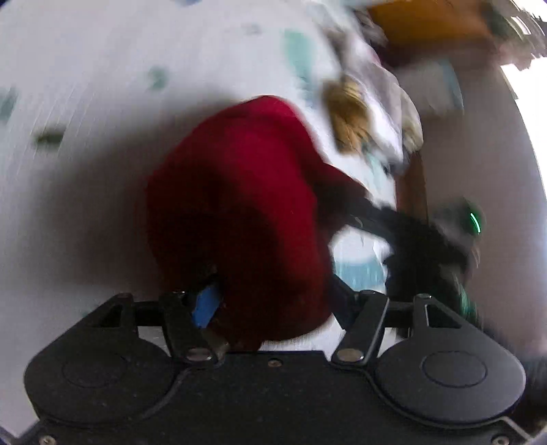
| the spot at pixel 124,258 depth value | 14.7 centimetres |
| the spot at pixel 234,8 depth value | 25.5 centimetres |
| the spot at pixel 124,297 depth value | 8.6 centimetres |
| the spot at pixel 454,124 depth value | 132.4 centimetres |
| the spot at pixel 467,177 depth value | 125.8 centimetres |
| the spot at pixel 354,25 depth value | 94.5 centimetres |
